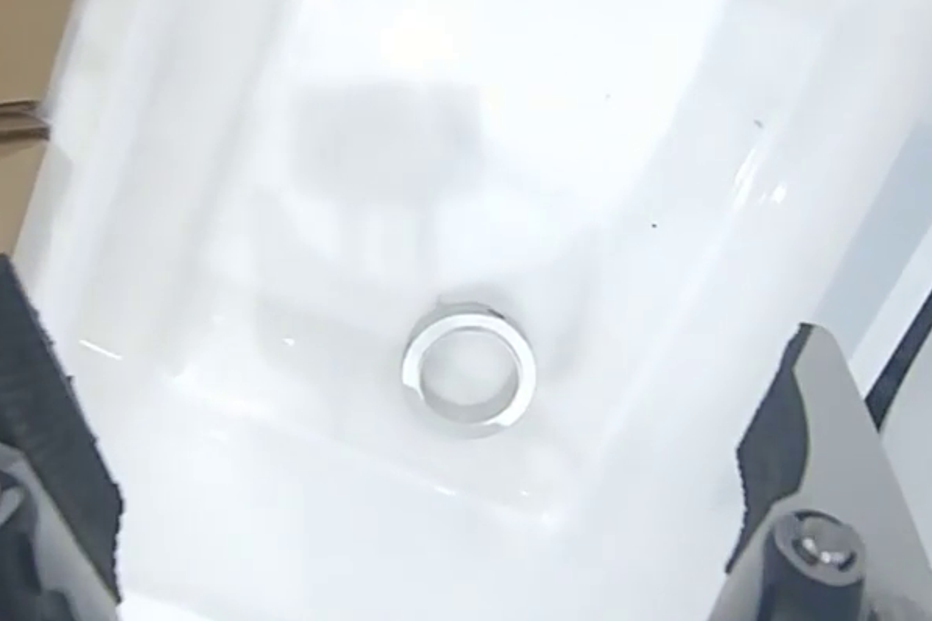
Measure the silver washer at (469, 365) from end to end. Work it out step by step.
Physical span ≈ 5.1 cm
Opposite edges: (424, 320), (521, 418)
Span in pixels = √((521 - 424)² + (418 - 320)²) = 138 px
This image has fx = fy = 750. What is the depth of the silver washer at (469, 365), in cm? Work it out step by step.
Depth = focal length × physical span / span in pixels = 750 × 5.1 / 138 = 27.7 cm
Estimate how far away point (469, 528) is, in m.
0.30
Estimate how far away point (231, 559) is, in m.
0.31
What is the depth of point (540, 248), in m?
0.27
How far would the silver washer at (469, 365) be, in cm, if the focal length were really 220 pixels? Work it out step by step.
Depth = focal length × physical span / span in pixels = 220 × 5.1 / 138 = 8.1 cm
